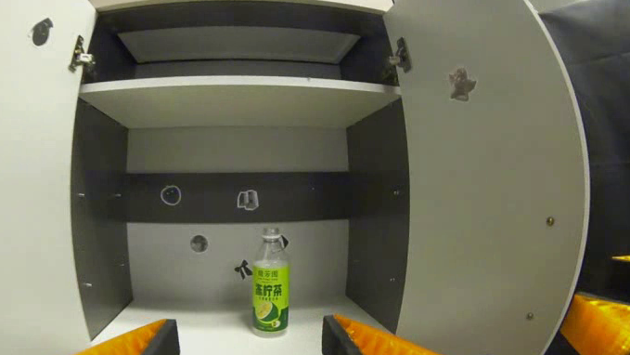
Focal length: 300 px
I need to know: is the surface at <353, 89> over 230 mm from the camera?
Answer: Yes
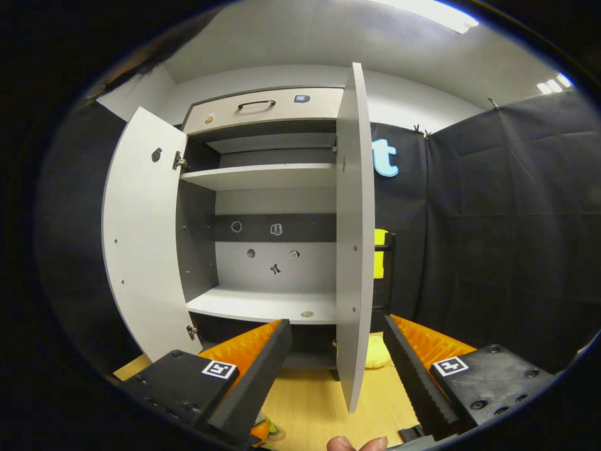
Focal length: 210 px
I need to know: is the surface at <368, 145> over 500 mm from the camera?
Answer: No
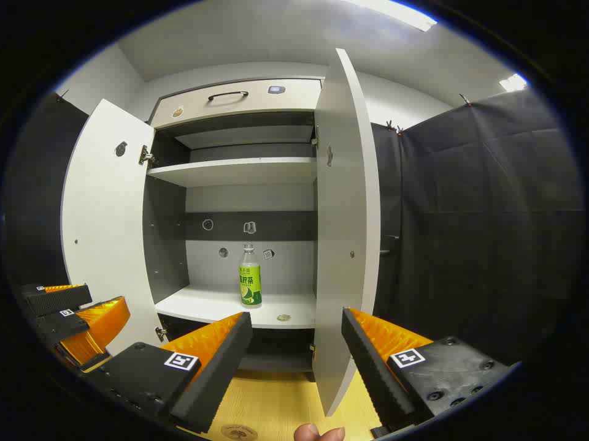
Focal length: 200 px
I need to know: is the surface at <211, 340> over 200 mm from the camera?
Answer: No
